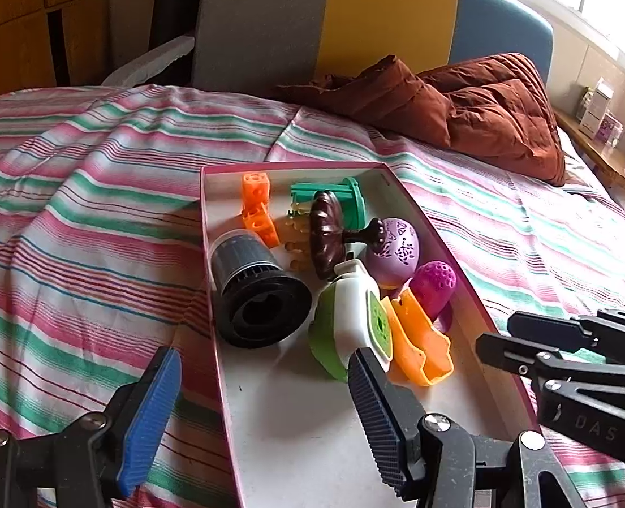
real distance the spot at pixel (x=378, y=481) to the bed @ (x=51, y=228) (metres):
0.326
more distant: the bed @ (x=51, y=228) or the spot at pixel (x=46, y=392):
bed @ (x=51, y=228)
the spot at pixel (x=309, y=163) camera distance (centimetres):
32.9
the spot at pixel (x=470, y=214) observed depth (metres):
0.382
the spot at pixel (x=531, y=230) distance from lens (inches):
15.5
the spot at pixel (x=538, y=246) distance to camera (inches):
14.6
